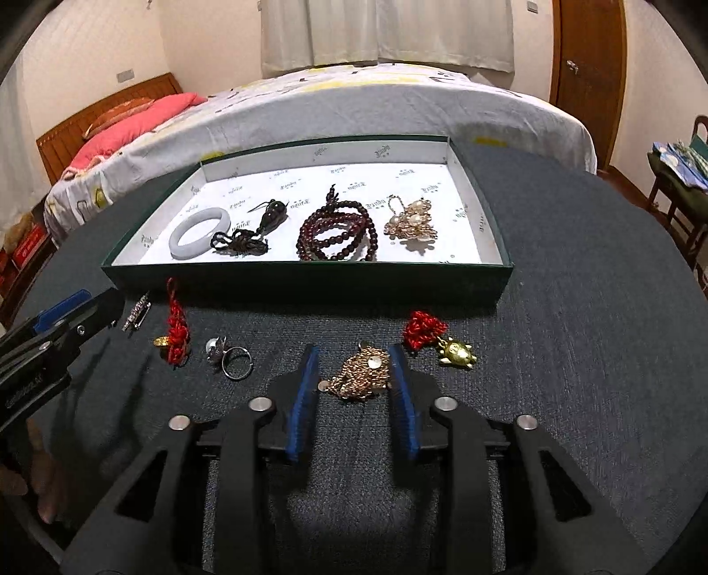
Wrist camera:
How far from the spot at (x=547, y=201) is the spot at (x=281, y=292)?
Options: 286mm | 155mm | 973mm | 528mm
286mm
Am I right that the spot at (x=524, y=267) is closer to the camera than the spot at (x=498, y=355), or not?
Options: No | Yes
No
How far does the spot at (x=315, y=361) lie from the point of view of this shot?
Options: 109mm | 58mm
109mm
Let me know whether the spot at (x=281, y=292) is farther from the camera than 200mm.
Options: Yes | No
No
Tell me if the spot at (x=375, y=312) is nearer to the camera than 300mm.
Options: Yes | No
Yes
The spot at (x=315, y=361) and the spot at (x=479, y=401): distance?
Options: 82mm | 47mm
82mm
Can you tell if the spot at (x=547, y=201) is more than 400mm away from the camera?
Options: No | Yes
No
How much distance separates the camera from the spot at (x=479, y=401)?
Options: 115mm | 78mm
115mm
